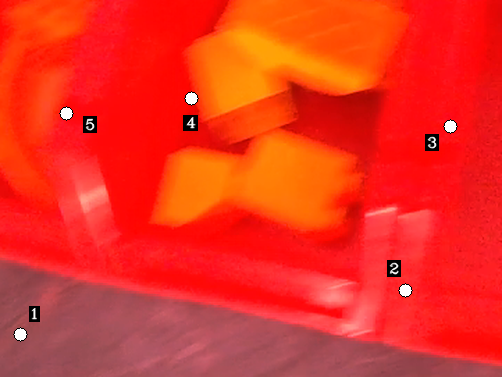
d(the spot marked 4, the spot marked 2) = 13.7 centimeters
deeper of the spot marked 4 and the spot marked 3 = the spot marked 4
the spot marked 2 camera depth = 17.5 centimeters
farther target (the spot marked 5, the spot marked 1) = the spot marked 1
